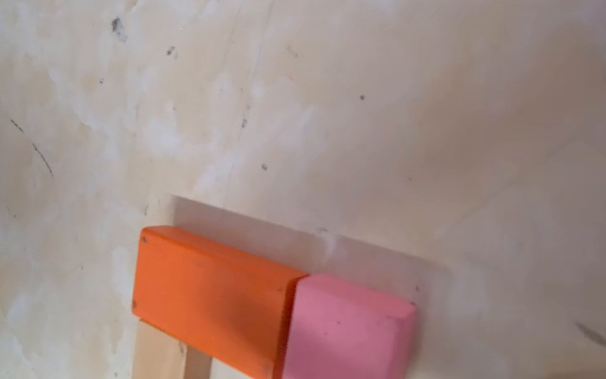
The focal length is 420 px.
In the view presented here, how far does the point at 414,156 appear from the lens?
10.9cm

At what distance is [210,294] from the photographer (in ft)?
0.41

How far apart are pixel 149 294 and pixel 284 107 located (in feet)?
0.24

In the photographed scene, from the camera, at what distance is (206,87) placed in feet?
0.47

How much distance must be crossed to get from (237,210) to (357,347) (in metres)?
0.06

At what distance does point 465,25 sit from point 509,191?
0.04 meters

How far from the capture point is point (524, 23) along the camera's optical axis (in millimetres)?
98

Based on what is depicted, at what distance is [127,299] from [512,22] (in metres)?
0.16

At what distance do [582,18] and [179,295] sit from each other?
0.12m

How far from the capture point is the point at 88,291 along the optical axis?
0.584ft

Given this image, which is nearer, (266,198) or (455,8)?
(455,8)

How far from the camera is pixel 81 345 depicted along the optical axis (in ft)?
0.59

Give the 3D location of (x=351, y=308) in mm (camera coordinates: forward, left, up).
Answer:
(101, -12, -27)

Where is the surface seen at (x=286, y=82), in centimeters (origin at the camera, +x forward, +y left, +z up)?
(12.9, 0.5, 3.0)

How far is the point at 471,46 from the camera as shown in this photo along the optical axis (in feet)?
0.34

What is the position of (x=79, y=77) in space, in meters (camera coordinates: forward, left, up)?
(0.181, 0.098, 0.045)

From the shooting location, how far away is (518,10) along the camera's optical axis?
99 millimetres

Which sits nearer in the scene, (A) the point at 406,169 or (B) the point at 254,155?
(A) the point at 406,169

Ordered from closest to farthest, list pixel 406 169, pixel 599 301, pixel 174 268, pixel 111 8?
1. pixel 599 301
2. pixel 406 169
3. pixel 174 268
4. pixel 111 8

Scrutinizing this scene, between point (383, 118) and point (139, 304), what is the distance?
9.8 cm

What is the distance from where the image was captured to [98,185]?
0.572ft

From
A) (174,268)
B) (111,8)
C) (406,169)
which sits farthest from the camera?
(111,8)

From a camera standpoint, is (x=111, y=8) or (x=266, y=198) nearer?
(x=266, y=198)
